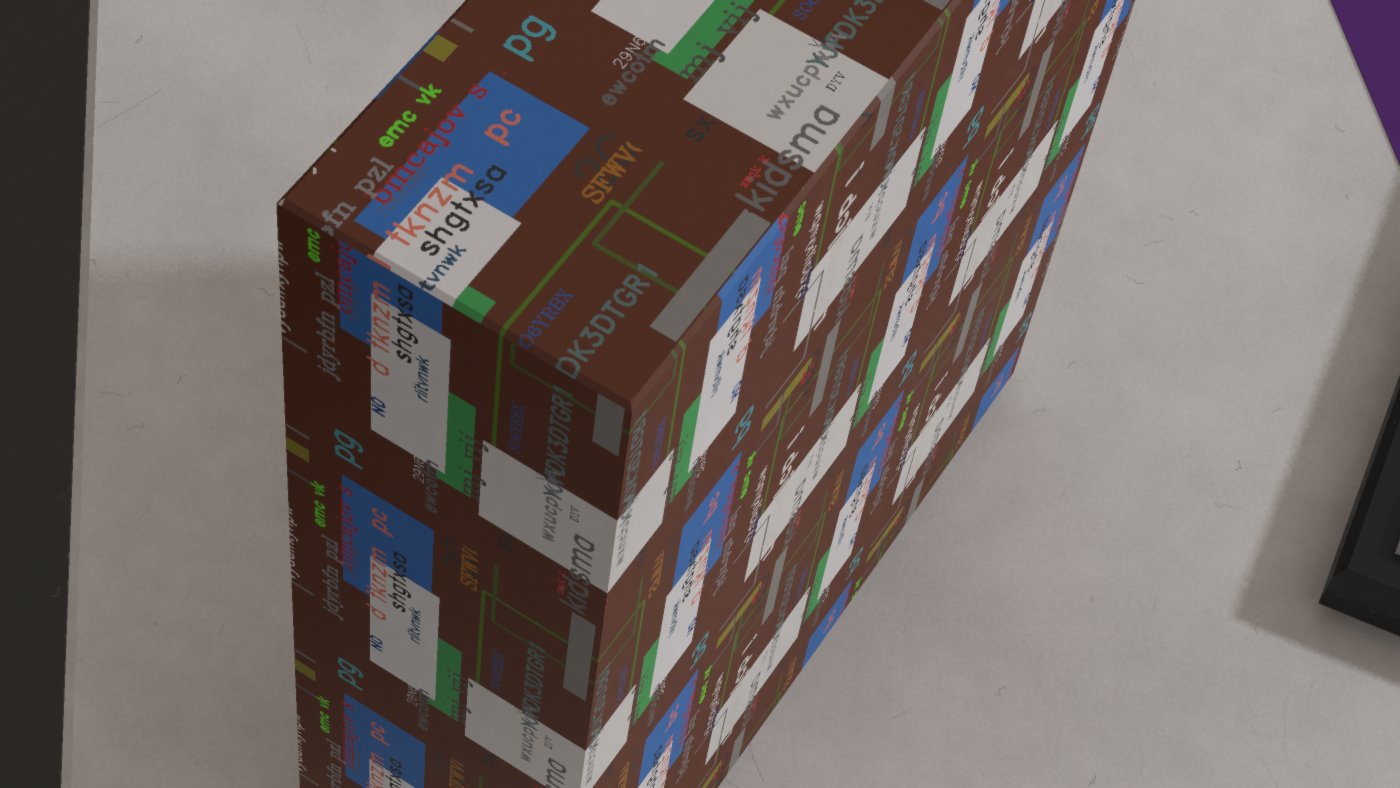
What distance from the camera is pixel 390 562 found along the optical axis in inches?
16.96

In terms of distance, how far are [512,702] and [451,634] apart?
0.014 m

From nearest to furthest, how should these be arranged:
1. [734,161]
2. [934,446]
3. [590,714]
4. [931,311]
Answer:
[734,161] < [590,714] < [931,311] < [934,446]

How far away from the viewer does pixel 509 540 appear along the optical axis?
1.329 ft

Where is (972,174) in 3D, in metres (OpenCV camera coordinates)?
(0.043, -0.034, 0.471)

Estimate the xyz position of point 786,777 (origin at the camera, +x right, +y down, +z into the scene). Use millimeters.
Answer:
(16, 71, 561)

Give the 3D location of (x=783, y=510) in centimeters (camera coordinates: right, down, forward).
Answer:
(1.3, 1.8, 47.7)

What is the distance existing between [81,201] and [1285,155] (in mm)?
881

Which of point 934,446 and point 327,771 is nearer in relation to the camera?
point 327,771

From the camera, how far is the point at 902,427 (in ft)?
1.750

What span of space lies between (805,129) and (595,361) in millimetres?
46

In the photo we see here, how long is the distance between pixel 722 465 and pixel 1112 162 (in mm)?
249

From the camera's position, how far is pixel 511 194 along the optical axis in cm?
37.8

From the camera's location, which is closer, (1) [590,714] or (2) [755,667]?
(1) [590,714]

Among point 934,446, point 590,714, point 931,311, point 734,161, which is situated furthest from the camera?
point 934,446

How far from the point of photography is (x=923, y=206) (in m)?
0.451

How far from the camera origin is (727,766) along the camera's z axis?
21.85 inches

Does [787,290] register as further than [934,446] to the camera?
No

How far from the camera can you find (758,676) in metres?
0.535

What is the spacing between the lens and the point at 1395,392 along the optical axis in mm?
613

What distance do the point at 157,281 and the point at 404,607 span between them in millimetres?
190

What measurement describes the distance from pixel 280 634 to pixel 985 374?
0.144 meters

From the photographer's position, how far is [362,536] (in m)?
0.430
